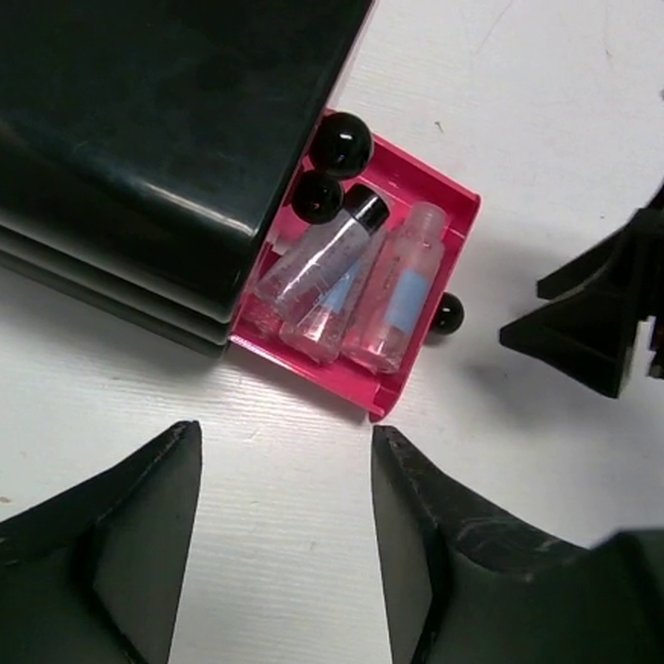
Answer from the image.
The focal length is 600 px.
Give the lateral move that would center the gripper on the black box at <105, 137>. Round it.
left by 8 cm
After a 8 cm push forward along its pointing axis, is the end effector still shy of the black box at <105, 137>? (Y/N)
Y
